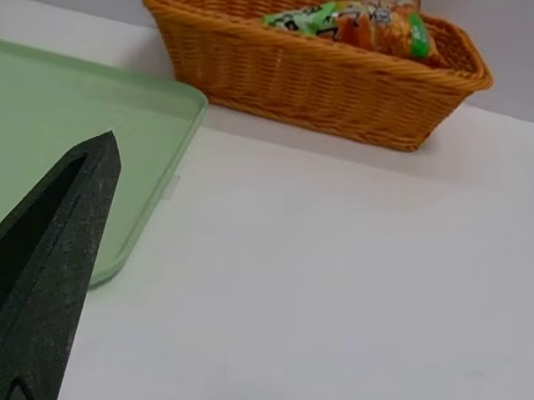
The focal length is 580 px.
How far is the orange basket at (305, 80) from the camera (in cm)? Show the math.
True span ≈ 25.4 cm
Edges: (153, 18), (467, 96)
Apparent span = √((467 - 153)² + (96 - 18)²) = 324 px
Distance from the camera = focal length · true span / apparent span = 580 · 25.4 / 324 = 45.5 cm
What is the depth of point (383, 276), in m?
0.353
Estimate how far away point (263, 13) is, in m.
0.608
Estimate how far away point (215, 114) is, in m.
0.497
